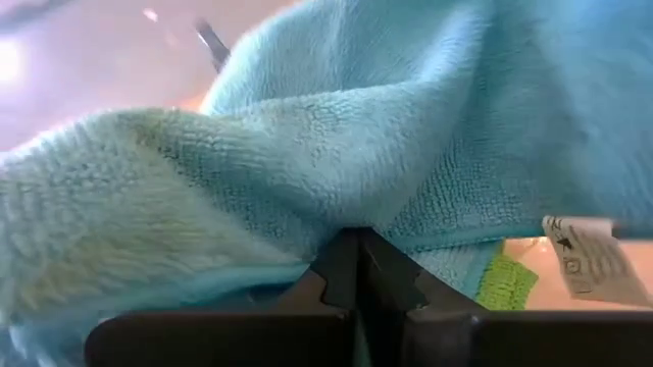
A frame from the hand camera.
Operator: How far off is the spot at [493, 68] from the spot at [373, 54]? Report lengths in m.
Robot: 0.044
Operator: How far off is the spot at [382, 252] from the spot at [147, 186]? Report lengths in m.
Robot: 0.064
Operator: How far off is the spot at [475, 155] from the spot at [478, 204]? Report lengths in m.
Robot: 0.018
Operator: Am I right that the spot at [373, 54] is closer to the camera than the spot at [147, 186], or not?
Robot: Nope
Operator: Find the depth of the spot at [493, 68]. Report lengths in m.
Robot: 0.120
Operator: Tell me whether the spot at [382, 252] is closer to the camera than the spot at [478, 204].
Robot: Yep
